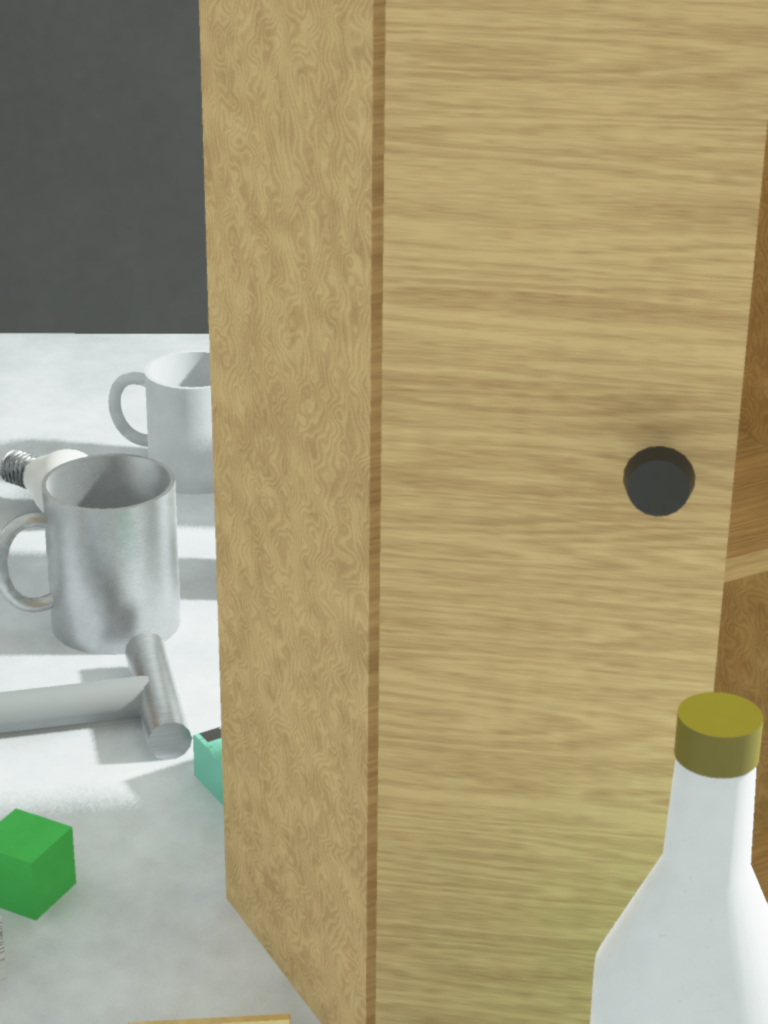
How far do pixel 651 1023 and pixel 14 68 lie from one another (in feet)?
4.002

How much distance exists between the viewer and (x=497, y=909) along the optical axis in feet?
3.018

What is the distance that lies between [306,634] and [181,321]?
95.3cm

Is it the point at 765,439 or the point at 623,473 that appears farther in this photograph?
the point at 765,439

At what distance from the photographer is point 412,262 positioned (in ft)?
2.594

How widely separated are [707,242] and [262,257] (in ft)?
0.710

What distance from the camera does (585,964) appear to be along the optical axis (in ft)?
3.038

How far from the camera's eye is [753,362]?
1.073 metres

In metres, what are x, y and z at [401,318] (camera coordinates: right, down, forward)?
(0.007, -0.075, 0.802)

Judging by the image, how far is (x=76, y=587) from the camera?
52.42 inches

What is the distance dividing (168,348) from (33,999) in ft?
2.883

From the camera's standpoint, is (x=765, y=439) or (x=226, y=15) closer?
(x=226, y=15)

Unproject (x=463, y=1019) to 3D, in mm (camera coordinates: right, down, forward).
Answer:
(37, 234, 950)

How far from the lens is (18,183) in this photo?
179.4 cm

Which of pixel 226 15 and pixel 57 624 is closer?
pixel 226 15

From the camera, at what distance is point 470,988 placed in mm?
942

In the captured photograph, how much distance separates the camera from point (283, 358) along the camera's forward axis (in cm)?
90.0
